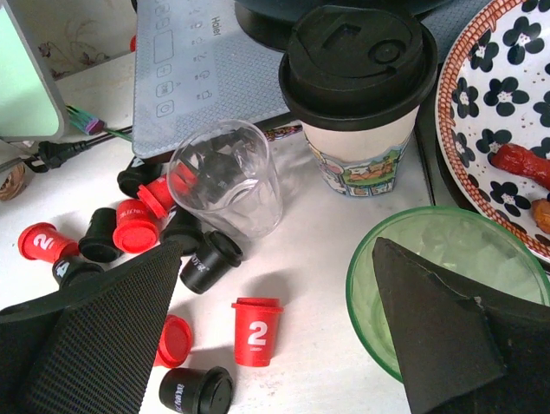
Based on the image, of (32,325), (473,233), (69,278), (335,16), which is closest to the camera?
(32,325)

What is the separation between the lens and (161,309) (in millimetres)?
130

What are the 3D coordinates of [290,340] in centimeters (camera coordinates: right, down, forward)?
(1.1, 9.4, 23.9)

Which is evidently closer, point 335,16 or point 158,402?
point 335,16

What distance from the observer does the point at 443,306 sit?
87 millimetres

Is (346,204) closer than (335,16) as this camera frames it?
No

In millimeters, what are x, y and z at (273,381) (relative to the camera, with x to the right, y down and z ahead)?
(-1, 119, 230)

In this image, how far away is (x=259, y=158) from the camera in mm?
270

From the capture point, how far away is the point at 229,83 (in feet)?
0.988

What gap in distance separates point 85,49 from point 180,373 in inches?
18.68

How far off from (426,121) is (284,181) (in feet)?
0.428

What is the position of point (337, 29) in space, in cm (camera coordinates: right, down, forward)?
(3.5, -9.9, 18.9)

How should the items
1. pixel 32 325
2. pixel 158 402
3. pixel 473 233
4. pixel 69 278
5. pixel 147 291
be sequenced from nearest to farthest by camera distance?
pixel 32 325 → pixel 147 291 → pixel 473 233 → pixel 158 402 → pixel 69 278

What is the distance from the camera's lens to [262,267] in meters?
0.268

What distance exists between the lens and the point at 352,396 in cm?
21.4

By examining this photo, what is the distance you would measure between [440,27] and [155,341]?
0.295 meters

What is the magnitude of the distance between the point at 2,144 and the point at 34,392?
1.293ft

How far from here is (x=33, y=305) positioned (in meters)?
0.080

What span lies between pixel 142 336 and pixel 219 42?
11.71 inches

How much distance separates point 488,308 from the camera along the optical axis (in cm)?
7.2

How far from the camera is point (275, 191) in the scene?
9.62 inches

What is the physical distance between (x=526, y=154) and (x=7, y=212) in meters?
0.478

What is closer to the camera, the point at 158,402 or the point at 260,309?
the point at 260,309
